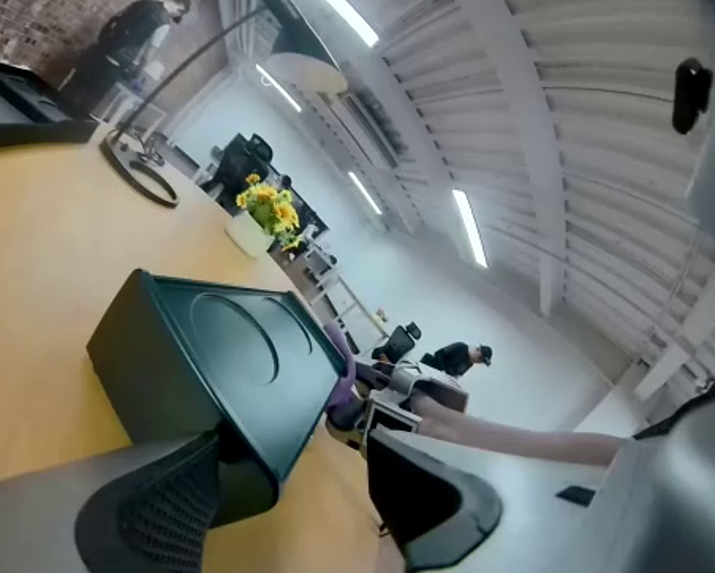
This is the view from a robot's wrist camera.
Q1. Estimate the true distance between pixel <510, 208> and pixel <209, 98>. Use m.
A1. 5.390 meters

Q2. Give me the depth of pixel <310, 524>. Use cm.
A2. 16.8 centimeters

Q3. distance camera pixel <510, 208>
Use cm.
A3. 288.4 centimeters

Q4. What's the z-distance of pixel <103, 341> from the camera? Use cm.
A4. 9.0 centimeters

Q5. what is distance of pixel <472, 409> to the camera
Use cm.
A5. 295.9 centimeters

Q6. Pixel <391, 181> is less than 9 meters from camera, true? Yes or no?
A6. Yes

